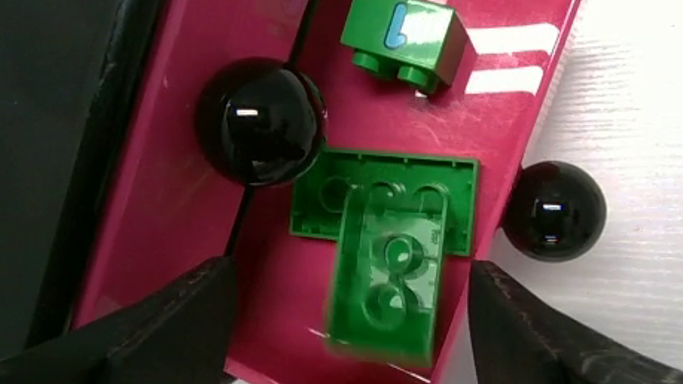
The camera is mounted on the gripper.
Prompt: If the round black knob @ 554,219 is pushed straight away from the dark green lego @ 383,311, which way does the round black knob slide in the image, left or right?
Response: Right.

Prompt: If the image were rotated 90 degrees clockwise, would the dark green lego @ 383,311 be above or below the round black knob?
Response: Above.

